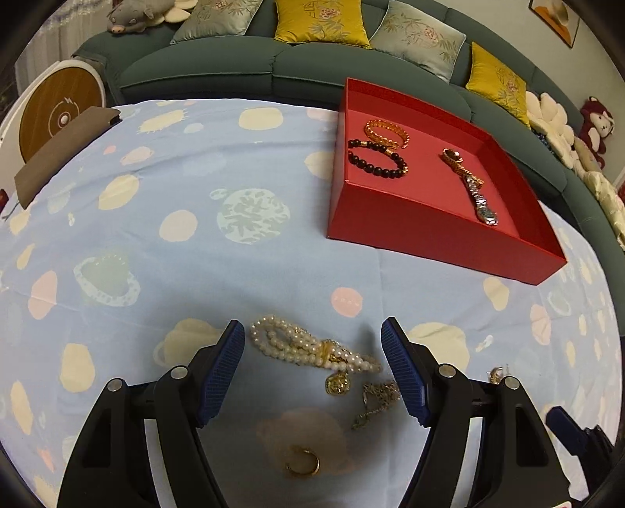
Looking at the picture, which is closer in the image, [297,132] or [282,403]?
[282,403]

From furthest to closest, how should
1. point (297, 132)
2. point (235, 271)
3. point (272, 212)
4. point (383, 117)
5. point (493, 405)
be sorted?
point (383, 117)
point (297, 132)
point (272, 212)
point (235, 271)
point (493, 405)

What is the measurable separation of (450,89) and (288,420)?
106.3 centimetres

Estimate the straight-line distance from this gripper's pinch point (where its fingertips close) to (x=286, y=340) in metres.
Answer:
0.018

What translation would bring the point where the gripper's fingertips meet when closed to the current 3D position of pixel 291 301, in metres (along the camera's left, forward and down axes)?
(0.012, 0.006, -0.013)

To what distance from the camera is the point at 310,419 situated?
10.4 cm

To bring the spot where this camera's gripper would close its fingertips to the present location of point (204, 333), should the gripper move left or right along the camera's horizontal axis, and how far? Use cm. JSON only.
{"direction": "left", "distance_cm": 5.9}

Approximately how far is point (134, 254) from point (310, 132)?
207 millimetres

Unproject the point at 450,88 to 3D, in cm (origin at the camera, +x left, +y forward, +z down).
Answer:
(-53.6, 64.8, -68.1)

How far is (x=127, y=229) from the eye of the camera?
142mm

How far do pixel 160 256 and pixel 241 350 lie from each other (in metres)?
0.086

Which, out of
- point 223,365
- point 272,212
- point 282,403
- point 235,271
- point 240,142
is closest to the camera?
point 223,365

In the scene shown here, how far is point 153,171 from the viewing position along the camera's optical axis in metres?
0.176

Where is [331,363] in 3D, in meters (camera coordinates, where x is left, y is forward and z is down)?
(-0.009, 0.113, 0.050)

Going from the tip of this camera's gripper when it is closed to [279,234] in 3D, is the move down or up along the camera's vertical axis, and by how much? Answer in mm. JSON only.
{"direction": "up", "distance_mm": 53}

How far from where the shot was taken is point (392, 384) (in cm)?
11.8

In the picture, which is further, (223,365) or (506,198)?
(506,198)

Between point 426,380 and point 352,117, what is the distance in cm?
30.3

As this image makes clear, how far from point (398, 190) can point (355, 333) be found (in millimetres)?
138

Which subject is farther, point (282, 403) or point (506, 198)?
point (506, 198)

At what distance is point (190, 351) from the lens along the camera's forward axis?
111mm

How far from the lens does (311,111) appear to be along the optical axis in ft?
0.867

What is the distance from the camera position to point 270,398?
0.351 ft

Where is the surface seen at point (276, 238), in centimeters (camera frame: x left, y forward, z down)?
(2.4, 15.7, -1.5)

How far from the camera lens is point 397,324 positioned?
10.7cm

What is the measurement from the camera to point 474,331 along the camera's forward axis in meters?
0.142

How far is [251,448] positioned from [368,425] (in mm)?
62
